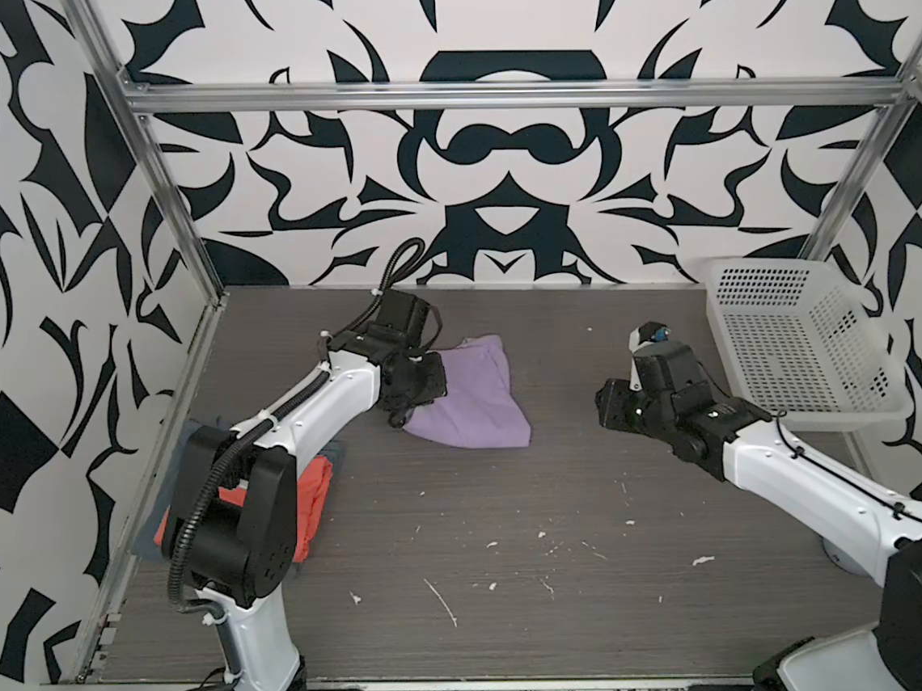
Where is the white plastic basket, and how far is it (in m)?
(799, 347), 1.139 m
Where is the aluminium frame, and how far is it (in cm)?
(912, 91), 91.4 cm
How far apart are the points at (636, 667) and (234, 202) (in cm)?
100.1
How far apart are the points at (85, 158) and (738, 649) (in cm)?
114.1
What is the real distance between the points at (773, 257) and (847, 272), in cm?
14.2
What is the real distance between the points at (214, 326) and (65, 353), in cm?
38.2
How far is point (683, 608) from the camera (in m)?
0.847
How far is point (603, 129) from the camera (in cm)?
102.4
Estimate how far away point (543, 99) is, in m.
0.971
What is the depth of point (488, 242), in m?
1.189
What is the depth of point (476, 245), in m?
1.198
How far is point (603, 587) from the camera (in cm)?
86.3
